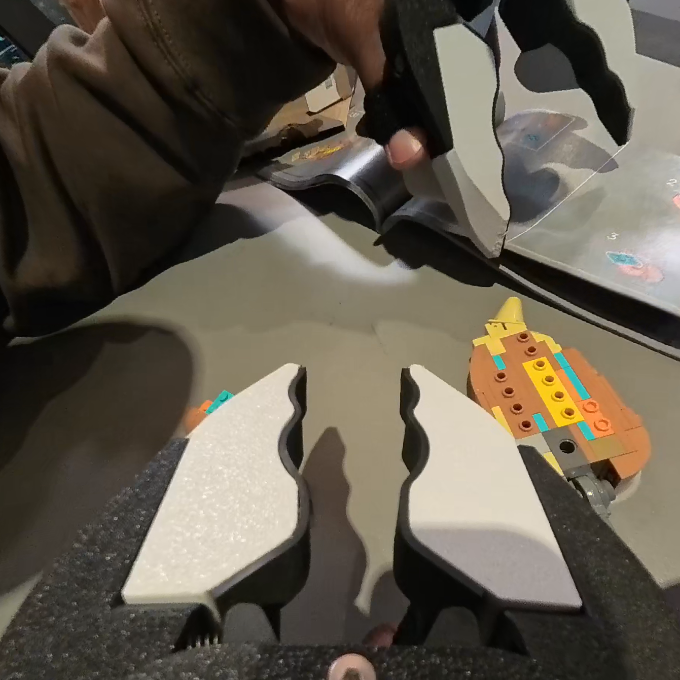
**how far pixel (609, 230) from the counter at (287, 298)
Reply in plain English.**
The segment joining pixel (609, 230) and the counter at (287, 298) has a length of 18.4cm.

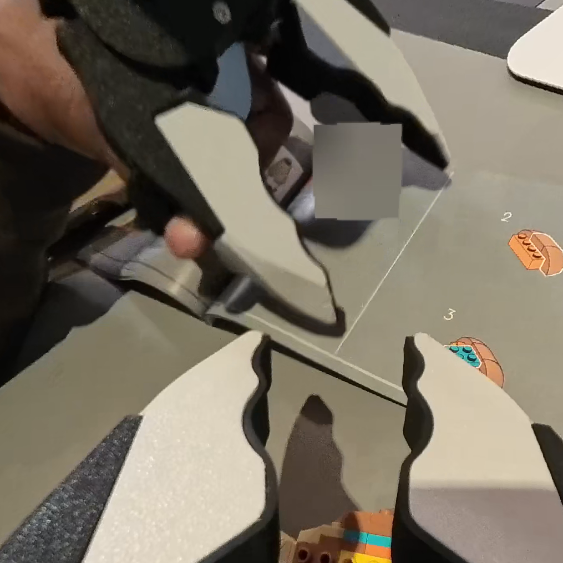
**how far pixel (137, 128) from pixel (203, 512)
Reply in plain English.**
The segment joining pixel (137, 128) and pixel (203, 512) has a length of 12.7cm.

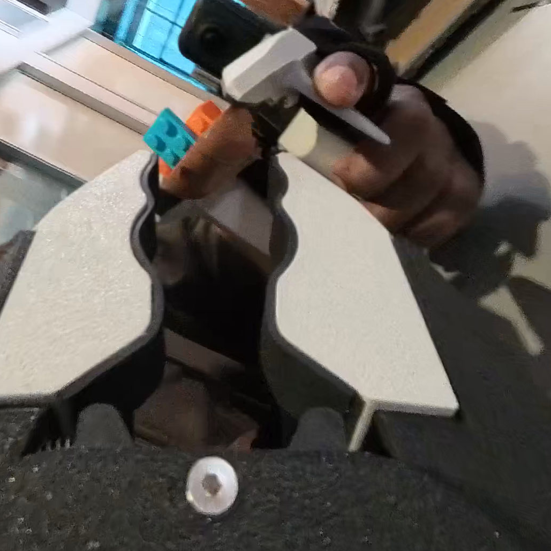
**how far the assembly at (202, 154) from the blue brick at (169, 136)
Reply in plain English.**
The segment joining the assembly at (202, 154) and the blue brick at (169, 136) has a length of 1.4cm.

